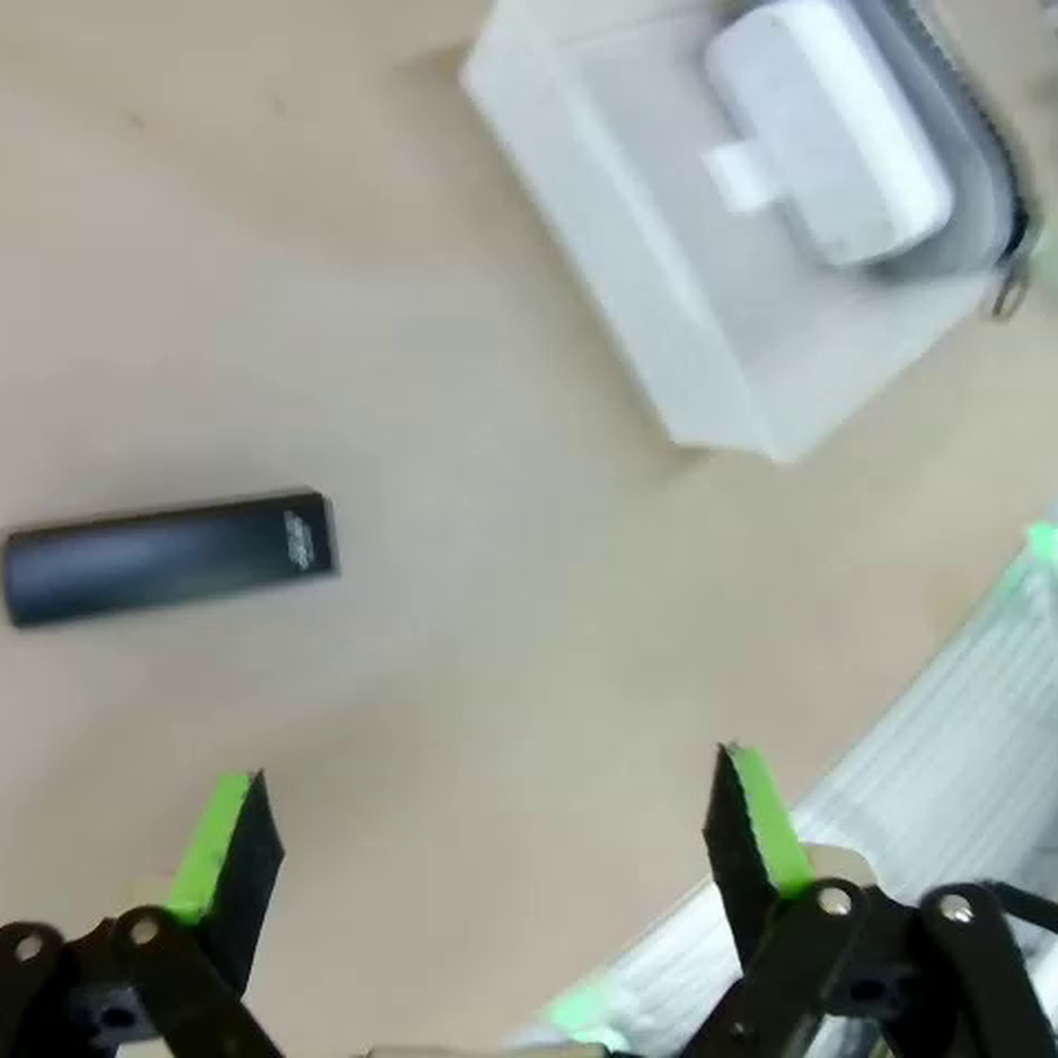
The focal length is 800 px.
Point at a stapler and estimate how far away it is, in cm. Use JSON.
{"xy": [170, 556], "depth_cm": 24.1}
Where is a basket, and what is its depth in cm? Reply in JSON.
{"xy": [649, 331], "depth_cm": 31.2}
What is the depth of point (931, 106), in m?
0.304
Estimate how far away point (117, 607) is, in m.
0.235
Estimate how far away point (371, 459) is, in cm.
31.1
